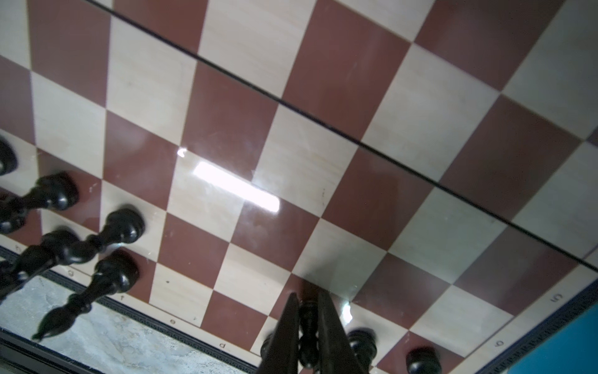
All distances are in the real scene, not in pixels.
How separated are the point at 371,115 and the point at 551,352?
0.500 feet

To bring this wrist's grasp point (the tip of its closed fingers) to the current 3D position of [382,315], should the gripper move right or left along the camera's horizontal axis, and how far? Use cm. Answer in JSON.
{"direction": "right", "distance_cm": 3.6}

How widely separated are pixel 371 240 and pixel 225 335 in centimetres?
9.8

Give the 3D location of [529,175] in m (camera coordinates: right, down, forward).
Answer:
(0.075, -0.003, 0.071)

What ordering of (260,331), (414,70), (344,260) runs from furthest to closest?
1. (260,331)
2. (344,260)
3. (414,70)

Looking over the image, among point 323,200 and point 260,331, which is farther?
point 260,331

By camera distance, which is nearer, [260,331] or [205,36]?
[205,36]

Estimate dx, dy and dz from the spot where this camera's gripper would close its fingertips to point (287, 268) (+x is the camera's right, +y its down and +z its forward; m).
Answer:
(-0.008, -0.014, 0.003)

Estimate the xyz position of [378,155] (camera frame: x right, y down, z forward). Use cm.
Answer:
(2.6, -0.9, 7.5)

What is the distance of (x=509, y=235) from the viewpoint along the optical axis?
0.259 ft

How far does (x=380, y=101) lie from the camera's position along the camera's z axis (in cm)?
6.9

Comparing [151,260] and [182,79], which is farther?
[151,260]

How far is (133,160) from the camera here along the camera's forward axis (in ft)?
0.289

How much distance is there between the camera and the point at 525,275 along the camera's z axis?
8.4 centimetres

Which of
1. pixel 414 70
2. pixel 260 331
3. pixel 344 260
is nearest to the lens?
pixel 414 70

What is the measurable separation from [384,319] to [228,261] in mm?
78

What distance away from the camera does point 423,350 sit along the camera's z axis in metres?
0.103

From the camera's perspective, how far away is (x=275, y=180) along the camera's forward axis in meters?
0.083

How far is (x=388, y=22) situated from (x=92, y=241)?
12.8 centimetres

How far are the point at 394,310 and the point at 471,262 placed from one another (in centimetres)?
3.8

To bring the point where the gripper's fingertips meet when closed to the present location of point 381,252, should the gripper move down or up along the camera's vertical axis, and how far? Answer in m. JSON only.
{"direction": "up", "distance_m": 0.024}

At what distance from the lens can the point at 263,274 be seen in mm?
100

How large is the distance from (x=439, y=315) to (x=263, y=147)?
0.340 ft

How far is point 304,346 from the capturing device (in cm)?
8.7

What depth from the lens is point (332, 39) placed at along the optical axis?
0.214 feet

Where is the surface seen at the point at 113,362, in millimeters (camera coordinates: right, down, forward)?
(-160, 138, 173)

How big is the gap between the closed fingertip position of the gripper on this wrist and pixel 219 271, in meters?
0.044
